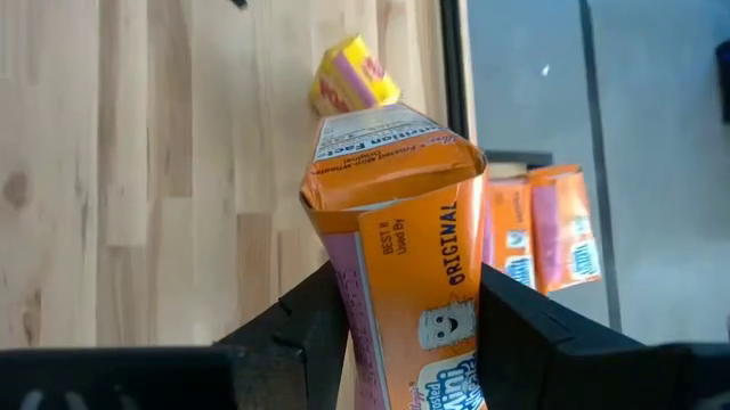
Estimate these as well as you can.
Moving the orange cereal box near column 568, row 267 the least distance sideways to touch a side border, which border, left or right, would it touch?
right

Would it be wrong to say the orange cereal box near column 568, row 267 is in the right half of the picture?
no

